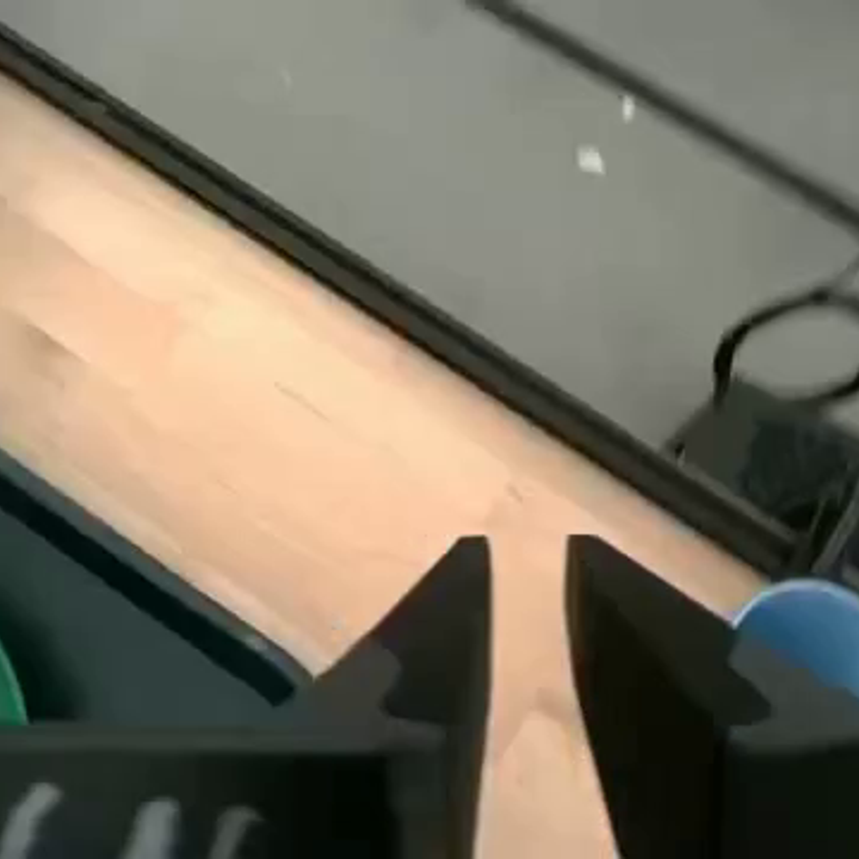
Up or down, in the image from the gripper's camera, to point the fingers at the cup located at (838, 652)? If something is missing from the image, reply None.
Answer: Go down to aim at the cup located at (838, 652).
